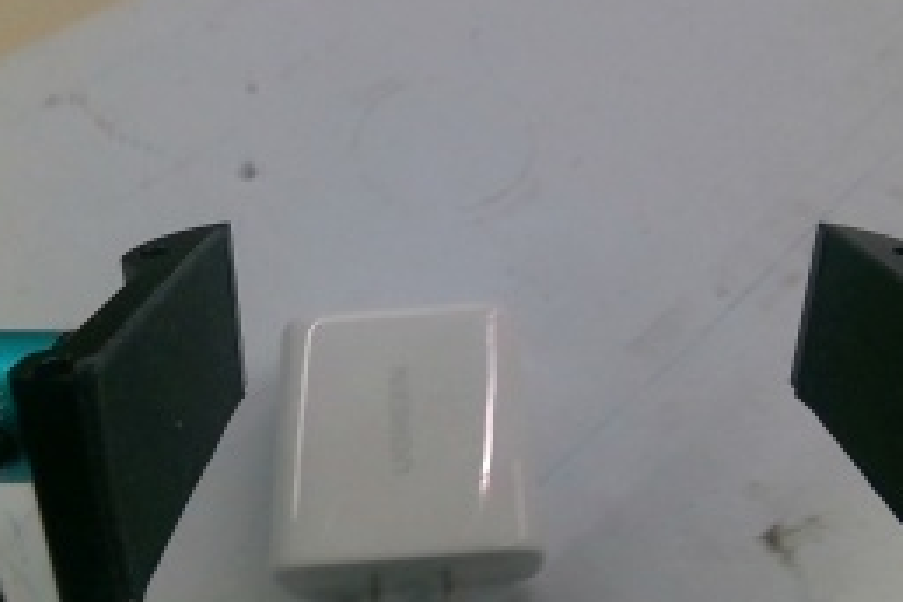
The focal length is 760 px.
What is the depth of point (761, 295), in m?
0.183
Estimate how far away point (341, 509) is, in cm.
12.9
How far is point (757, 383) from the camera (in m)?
0.170
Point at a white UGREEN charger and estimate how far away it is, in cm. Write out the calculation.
Location: (404, 463)
Edges: (279, 499), (527, 479)
Size in the image = √((527 - 279)² + (499 - 479)²) = 249 px
Physical size ≈ 4.3 cm
Depth = focal length · physical size / size in the image = 760 · 4.3 / 249 = 13.1 cm
